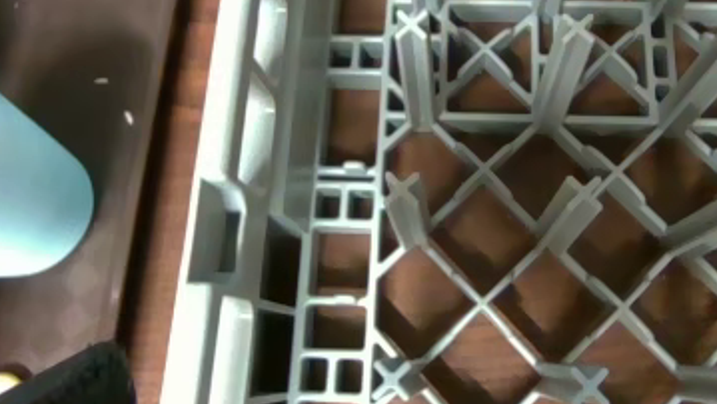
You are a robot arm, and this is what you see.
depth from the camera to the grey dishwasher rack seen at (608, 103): 271 mm
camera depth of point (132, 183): 297 mm
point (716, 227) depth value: 201 mm
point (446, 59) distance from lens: 279 mm
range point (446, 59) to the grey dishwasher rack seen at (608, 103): 74 mm
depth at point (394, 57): 286 mm
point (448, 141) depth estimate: 268 mm
